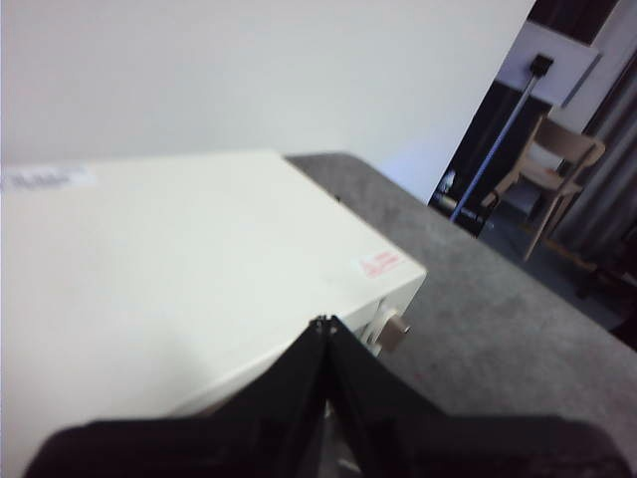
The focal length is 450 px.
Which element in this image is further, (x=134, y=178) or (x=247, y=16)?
(x=247, y=16)

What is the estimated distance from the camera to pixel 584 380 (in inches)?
27.02

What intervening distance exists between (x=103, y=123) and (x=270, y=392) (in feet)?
2.070

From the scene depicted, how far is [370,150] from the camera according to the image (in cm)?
120.2

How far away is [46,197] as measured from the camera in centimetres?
28.3

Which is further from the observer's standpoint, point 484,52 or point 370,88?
point 484,52

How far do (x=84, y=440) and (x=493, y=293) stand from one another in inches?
32.38

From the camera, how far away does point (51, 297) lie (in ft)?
0.729

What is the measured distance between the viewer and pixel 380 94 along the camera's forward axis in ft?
3.495

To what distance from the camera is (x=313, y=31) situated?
0.778 metres

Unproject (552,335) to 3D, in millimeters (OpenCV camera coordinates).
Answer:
(379, 160, 759)

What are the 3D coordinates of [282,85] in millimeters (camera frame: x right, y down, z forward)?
(-78, -276, 808)

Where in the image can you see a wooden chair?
(552, 164)

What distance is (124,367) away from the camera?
205 millimetres

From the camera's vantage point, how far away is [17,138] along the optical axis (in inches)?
21.81

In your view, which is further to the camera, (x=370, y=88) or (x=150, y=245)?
(x=370, y=88)

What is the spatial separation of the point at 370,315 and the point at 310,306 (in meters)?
0.063

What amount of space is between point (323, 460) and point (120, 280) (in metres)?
0.279
